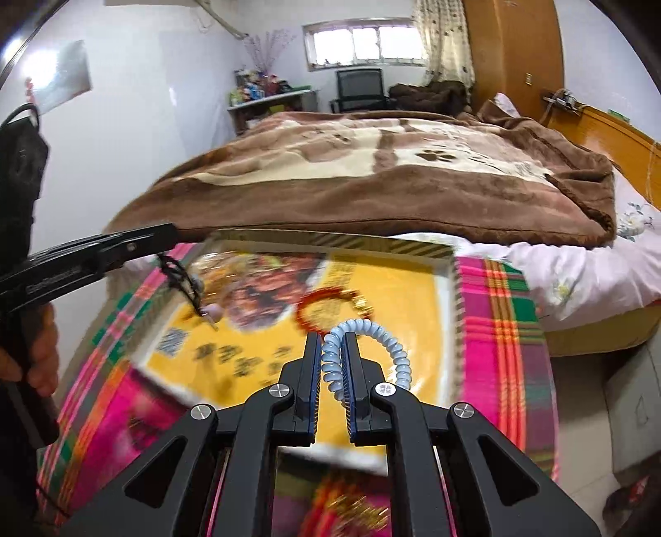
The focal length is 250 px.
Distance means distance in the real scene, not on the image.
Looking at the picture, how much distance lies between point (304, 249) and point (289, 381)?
0.257 meters

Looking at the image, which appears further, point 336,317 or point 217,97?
point 217,97

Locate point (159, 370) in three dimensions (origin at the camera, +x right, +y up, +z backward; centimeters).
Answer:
(-18.7, -10.4, -22.3)

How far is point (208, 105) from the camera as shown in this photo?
158.5 cm

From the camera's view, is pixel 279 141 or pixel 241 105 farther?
pixel 241 105

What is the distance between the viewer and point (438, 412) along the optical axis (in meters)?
0.069

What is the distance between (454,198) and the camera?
19.96 inches

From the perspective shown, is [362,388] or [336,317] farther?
[336,317]

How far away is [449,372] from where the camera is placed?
0.608 ft

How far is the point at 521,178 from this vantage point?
571mm

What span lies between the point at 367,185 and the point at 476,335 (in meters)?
0.444

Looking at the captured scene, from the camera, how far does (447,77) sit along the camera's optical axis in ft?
5.140

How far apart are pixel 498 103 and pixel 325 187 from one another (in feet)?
4.954

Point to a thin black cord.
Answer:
(180, 277)

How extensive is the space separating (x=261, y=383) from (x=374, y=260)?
0.187 meters

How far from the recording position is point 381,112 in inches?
51.05

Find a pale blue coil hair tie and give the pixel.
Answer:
[372, 335]

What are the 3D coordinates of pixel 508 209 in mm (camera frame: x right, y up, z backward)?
(420, 158, -469)

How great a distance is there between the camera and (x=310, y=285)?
0.943 ft

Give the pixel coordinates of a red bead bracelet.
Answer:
[326,308]
